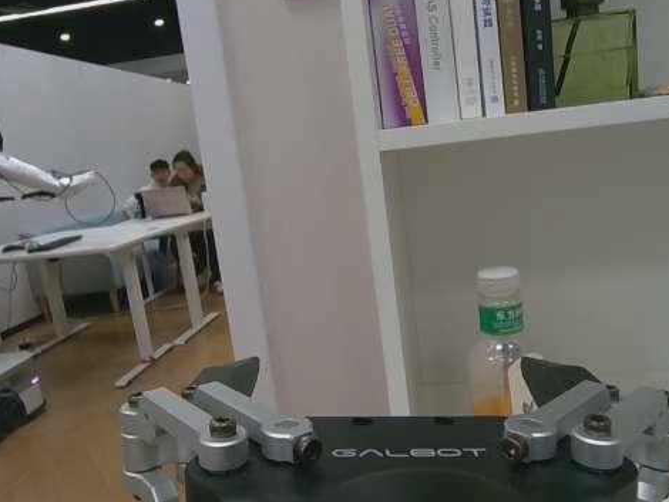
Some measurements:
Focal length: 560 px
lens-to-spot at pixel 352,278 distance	77 cm
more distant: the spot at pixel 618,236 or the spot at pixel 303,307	the spot at pixel 303,307
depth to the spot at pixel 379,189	49 cm
